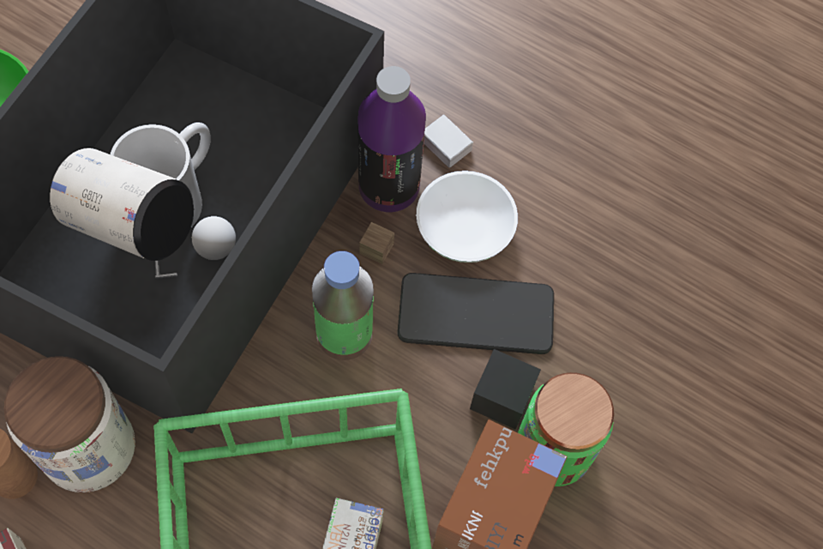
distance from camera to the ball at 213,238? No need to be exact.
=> 44 inches.
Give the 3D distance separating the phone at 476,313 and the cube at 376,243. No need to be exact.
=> Best guess: 5 inches.
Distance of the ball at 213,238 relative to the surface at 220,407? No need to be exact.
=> It's about 6 inches.
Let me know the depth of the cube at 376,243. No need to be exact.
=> The camera is 45 inches from the cube at 376,243.
